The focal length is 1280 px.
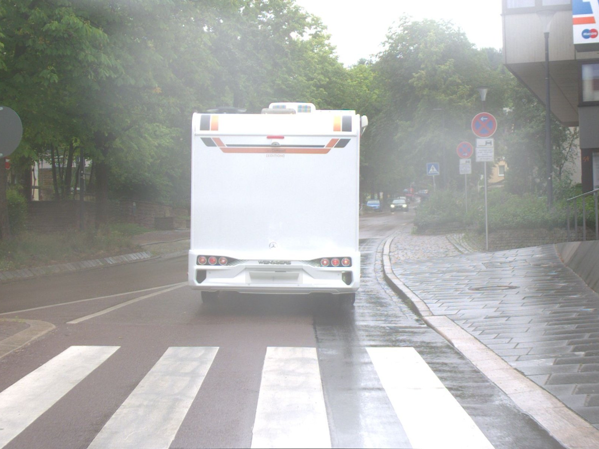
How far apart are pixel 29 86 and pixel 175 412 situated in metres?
19.5

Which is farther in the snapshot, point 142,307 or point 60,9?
point 60,9

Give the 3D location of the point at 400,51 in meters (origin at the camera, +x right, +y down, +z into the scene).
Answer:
(6.09, -10.32, 77.16)

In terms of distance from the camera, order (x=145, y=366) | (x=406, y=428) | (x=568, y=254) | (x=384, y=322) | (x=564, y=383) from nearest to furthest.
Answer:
(x=406, y=428)
(x=564, y=383)
(x=145, y=366)
(x=384, y=322)
(x=568, y=254)

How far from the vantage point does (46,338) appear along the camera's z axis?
45.7ft

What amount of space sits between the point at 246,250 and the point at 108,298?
3.68 m

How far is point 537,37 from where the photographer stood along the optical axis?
1735 inches

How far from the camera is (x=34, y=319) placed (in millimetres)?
15834

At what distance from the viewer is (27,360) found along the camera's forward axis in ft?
40.1

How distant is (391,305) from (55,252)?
46.8 ft

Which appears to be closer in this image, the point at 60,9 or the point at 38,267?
the point at 38,267

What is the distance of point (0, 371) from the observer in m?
11.4

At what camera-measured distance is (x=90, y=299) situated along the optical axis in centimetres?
1932

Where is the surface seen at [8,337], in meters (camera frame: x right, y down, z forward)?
(-3.21, 1.24, 14.16)

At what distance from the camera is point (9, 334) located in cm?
1429

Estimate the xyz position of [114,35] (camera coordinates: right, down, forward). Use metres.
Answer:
(-3.77, -3.83, 26.20)

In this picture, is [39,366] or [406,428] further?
[39,366]

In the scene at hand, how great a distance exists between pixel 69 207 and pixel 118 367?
3897 cm

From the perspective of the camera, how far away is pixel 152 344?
13.4 meters

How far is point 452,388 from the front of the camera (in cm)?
1063

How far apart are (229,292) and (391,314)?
223 cm

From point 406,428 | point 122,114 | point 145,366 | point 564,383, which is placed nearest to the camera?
point 406,428

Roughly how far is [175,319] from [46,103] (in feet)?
41.9
